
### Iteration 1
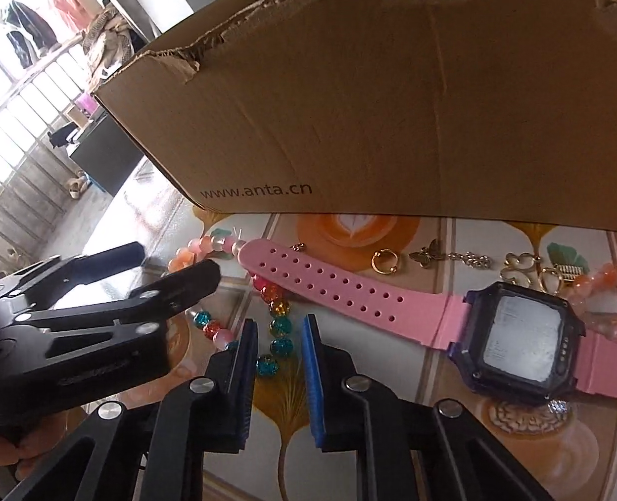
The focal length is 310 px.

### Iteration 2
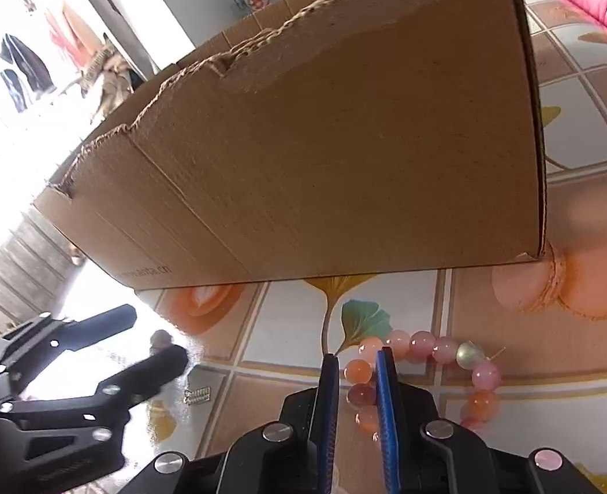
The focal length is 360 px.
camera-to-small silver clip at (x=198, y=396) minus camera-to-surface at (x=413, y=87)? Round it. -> 8 cm
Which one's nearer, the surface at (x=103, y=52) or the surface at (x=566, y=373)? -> the surface at (x=566, y=373)
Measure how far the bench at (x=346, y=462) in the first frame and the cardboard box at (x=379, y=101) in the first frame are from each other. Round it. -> 13 cm
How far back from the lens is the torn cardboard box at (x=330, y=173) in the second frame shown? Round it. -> 12 cm
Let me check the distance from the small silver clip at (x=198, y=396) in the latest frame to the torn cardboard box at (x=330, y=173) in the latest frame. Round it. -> 13 cm
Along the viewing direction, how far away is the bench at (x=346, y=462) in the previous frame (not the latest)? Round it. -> 9 cm
